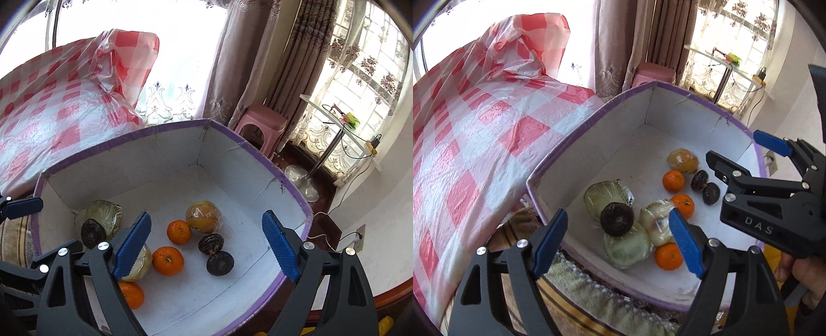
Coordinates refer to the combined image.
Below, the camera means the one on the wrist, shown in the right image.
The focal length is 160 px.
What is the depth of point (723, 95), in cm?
127.2
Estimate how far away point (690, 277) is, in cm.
18.3
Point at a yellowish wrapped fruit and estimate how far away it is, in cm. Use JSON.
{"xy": [658, 222], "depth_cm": 20.0}
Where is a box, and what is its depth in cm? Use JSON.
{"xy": [593, 122], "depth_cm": 19.3}
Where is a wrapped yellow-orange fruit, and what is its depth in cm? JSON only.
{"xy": [682, 160], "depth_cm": 25.9}
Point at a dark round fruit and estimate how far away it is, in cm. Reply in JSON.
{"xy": [617, 219], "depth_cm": 17.6}
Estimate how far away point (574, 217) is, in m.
0.23
